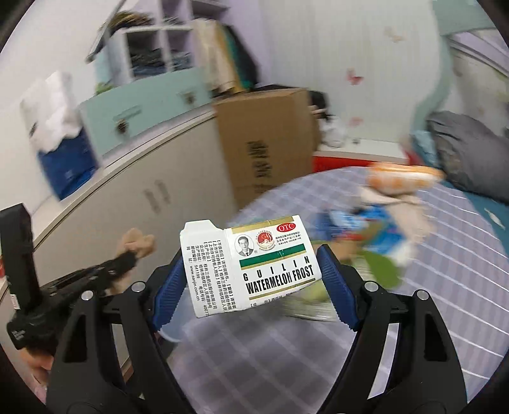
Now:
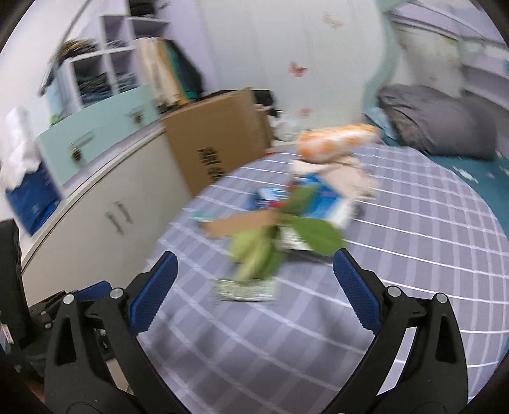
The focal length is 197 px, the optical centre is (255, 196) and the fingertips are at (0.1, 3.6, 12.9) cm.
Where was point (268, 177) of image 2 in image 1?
[329, 194]
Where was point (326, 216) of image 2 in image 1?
[390, 252]
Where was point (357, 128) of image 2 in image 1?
[425, 170]
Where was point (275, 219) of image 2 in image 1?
[350, 250]
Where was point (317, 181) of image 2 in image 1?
[384, 215]
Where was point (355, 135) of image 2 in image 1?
[424, 177]
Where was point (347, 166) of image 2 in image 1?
[408, 203]
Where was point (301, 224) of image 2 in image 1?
[371, 258]
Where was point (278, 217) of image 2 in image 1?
[353, 249]
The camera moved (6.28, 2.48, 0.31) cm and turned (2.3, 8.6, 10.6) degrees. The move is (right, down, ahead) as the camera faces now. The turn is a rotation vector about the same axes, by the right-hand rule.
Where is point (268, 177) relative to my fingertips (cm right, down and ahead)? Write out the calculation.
In image 1: (329, 194)
Lens distortion: too large to triangulate
Depth by eye ≈ 36.6 cm
Right of the camera ≈ 2.5 cm
Down from the camera ≈ -3.4 cm
Offset = (right, down, depth) - fingertips = (2.5, -3.4, 36.6) - (0.1, 3.6, 12.9) = (2.4, -7.0, 23.7) cm
If I closed now, would that point be between the fingertips? no
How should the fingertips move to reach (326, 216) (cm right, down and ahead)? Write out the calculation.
In image 1: (390, 252)
Lens distortion: too large to triangulate
Depth by eye ≈ 20.1 cm
Right of the camera ≈ 7.6 cm
Down from the camera ≈ 2.1 cm
Offset = (right, down, depth) - fingertips = (7.6, 2.1, 20.1) - (0.1, 3.6, 12.9) = (7.5, -1.5, 7.2) cm
If I closed now, would that point be between the fingertips? no
